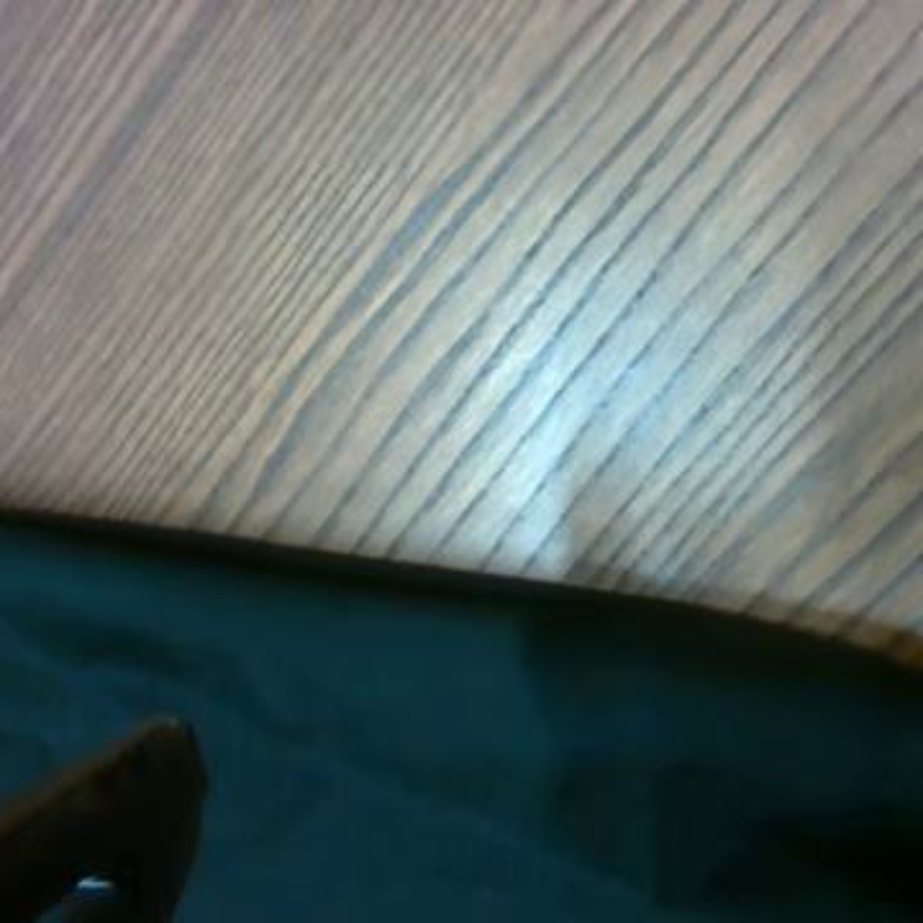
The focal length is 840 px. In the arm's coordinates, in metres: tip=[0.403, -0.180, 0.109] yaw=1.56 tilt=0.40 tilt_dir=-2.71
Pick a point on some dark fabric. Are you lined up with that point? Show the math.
Dark fabric: at (416, 744)
Where the gripper would land: (671, 567)
Gap right in the image ≈ -0.068 m
Gap up in the image ≈ -0.052 m
Image right, in the arm's axes = (cos(yaw), sin(yaw)) = (cos(1.56), sin(1.56)) = (0.011, 1.000)
Image up, in the arm's axes = (-sin(yaw), cos(yaw)) = (-1.000, 0.011)
Move = gap right × image right + gap up × image up = -0.068 × (0.011, 1.000) + (-0.052) × (-1.000, 0.011) = (0.051, -0.069) m
Goal = tip + move = (0.403, -0.180) + (0.051, -0.069) = (0.454, -0.249) m
Distance to move = √(0.051² + (-0.069)²) = 0.086 m
Lined up (within 0.02 m)? 0.086 ≥ 0.02, so no
